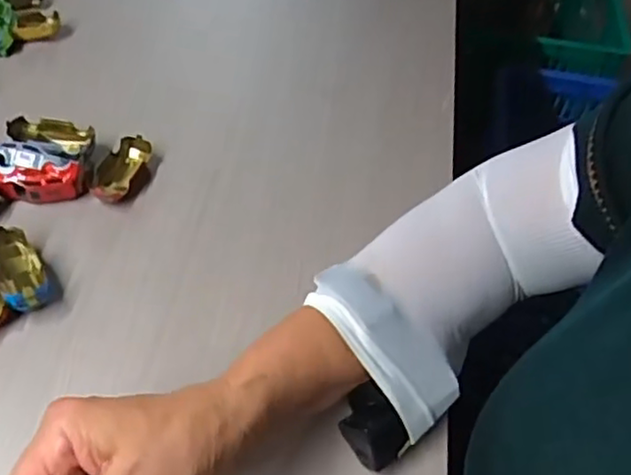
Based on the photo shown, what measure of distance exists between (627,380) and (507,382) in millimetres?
77

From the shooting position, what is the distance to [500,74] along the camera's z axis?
1070 mm

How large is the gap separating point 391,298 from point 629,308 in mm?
141

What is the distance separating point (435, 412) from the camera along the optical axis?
1.256 feet

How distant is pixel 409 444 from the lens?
0.380 meters

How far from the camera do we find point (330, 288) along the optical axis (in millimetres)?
378

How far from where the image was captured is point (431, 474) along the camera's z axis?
1.241 ft

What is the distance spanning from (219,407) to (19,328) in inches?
7.22

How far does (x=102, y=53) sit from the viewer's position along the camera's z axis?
25.45 inches

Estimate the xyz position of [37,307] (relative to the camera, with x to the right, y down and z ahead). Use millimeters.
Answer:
(-184, 47, 437)

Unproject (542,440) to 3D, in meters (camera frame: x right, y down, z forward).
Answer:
(0.090, 0.080, 0.263)

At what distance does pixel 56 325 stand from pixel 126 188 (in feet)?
0.393

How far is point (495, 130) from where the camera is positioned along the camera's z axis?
3.710 feet

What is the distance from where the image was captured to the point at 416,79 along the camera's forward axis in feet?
2.050

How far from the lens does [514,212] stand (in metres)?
0.382

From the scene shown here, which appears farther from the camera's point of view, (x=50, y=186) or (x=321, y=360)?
(x=50, y=186)

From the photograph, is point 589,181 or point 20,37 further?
point 20,37

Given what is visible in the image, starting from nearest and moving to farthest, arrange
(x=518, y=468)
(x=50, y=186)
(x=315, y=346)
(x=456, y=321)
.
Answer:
(x=518, y=468)
(x=315, y=346)
(x=456, y=321)
(x=50, y=186)

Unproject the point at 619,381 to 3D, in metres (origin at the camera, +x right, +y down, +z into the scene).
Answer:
(0.113, 0.053, 0.247)

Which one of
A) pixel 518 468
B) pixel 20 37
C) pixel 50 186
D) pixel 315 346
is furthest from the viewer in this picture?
pixel 20 37

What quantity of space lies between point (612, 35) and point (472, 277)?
1.273 metres

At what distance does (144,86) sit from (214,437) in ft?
1.497

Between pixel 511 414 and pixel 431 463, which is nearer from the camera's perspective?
pixel 511 414
